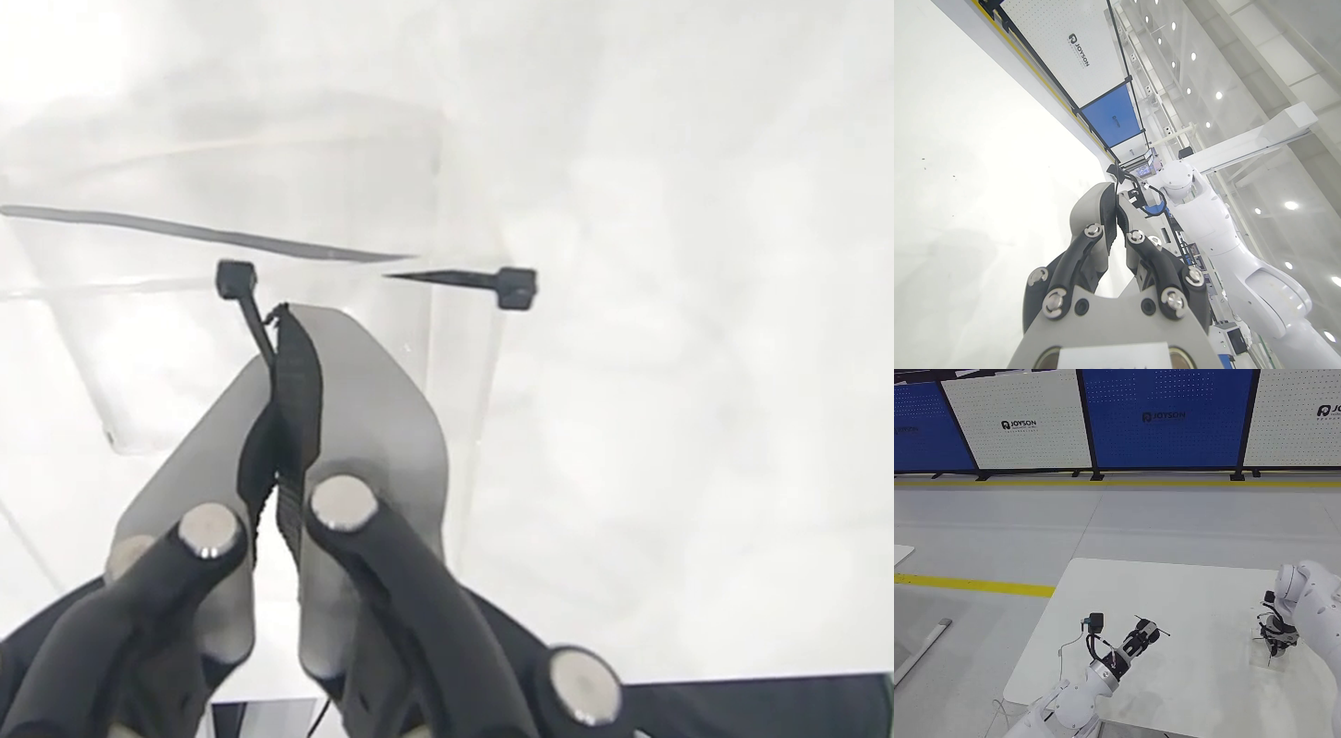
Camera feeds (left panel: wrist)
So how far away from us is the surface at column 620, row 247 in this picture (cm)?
14.0 cm.
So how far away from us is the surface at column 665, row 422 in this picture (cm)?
18.2 cm.
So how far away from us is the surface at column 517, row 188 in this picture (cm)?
12.6 cm.
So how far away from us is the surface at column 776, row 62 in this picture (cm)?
11.9 cm.
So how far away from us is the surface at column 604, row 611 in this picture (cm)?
25.4 cm.
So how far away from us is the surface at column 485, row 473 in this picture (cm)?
18.8 cm.
